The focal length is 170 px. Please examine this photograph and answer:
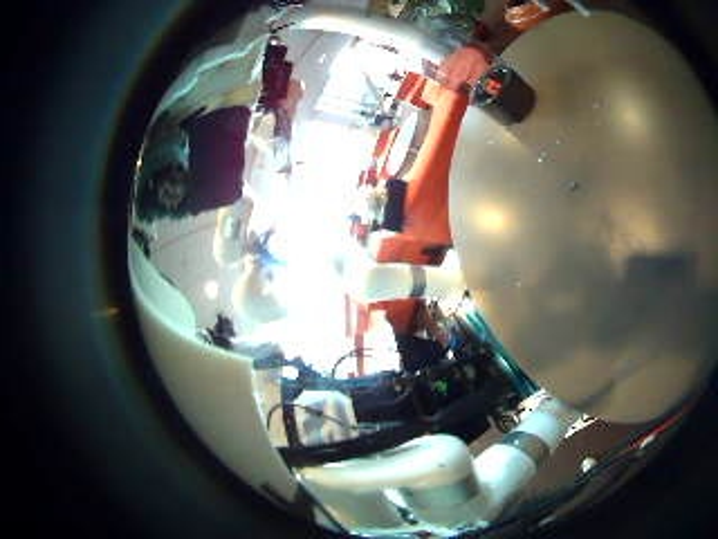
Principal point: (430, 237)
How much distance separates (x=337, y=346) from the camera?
3052 millimetres

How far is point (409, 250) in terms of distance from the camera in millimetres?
1623

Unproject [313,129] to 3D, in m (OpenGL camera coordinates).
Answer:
(-3.398, 3.108, -3.643)

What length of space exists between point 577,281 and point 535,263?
0.247ft

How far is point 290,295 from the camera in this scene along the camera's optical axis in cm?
317.0

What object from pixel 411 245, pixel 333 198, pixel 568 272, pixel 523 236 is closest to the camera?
pixel 568 272

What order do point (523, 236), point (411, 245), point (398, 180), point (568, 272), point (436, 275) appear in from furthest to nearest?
point (411, 245)
point (398, 180)
point (436, 275)
point (523, 236)
point (568, 272)

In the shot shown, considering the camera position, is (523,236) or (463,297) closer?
(523,236)

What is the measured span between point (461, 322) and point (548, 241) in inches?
14.03

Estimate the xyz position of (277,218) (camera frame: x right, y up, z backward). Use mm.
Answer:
(-3260, 389, -2742)

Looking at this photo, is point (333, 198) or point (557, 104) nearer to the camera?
point (557, 104)

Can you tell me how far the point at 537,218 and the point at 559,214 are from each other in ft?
0.130

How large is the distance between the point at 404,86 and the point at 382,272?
371.8 cm

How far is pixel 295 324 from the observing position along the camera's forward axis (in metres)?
3.035

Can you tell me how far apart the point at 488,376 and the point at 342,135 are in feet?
18.832

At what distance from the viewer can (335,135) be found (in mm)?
4019

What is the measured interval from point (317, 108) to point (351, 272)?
5711 mm

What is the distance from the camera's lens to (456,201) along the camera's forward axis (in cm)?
45.3

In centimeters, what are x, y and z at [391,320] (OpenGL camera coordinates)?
(-51.1, -106.1, -199.8)

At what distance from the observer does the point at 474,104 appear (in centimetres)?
29.3

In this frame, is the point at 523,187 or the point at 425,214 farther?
the point at 425,214

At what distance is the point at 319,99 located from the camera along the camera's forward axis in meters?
3.281

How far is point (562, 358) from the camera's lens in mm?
171
